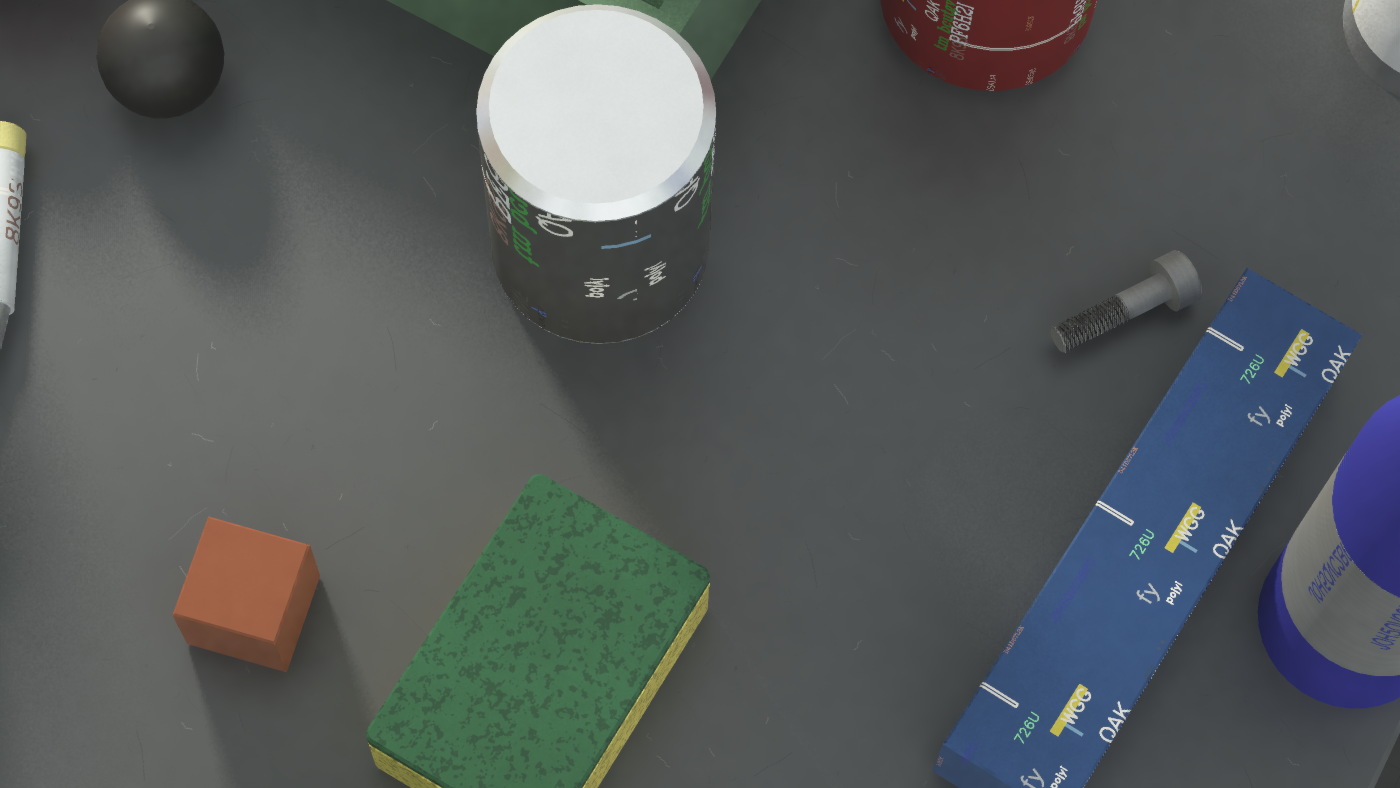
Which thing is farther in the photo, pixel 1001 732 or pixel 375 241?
pixel 375 241

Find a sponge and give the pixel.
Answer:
(542, 652)

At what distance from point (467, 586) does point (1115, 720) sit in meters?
0.21

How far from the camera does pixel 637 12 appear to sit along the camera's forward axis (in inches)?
37.50

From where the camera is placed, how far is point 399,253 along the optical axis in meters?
1.04

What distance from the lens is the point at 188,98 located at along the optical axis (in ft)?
3.38

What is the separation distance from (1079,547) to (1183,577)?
34 millimetres

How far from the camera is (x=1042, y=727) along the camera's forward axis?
946mm

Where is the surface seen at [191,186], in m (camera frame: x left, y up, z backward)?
(0.174, 0.071, -1.046)

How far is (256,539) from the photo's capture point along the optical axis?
966 mm

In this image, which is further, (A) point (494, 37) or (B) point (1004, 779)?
(A) point (494, 37)

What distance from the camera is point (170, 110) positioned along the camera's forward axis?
1032 mm

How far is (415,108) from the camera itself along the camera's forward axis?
3.471 feet

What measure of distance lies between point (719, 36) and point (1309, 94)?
0.21 metres

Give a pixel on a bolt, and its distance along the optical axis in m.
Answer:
(1134,301), 1.022 m

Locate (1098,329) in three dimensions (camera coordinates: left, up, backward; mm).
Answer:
(-133, 22, -1020)

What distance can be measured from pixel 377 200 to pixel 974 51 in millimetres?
210

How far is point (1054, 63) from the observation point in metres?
1.05

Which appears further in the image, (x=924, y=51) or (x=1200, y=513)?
(x=924, y=51)
